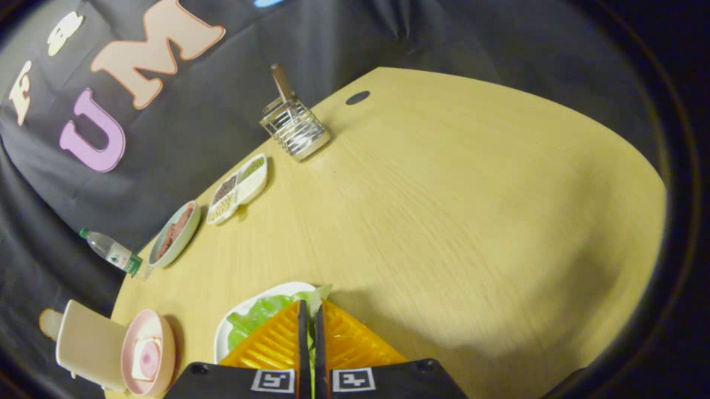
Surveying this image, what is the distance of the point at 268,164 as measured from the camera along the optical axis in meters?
0.48

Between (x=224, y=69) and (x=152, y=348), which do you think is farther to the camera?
(x=224, y=69)

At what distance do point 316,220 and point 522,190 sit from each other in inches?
8.19

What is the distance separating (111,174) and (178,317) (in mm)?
737

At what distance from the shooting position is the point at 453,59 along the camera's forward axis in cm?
60.3

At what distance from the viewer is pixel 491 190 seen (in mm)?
173

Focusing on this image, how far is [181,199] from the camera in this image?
2.329ft

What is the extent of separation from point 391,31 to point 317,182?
23.60 inches

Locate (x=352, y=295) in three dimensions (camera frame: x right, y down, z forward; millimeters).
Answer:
(0, 84, 175)

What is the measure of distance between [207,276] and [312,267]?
20.5 cm

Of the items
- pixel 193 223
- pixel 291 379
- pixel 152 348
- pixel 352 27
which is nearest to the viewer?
pixel 291 379

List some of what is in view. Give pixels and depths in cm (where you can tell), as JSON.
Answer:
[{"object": "counter", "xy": [465, 227], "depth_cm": 16.5}, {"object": "white plate", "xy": [249, 305]}, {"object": "white divided tray", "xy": [238, 190], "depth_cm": 43.2}, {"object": "small bottle", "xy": [113, 251], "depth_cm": 36.3}, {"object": "toaster", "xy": [88, 345]}, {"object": "pink round dish", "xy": [150, 353], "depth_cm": 19.5}]

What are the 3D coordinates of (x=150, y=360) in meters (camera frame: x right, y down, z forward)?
(-0.285, 0.277, 0.181)

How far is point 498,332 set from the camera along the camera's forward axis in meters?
0.10

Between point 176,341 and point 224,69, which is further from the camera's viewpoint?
point 224,69

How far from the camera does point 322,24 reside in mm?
499

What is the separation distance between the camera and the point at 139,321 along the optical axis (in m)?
0.24

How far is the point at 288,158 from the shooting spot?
0.44 m
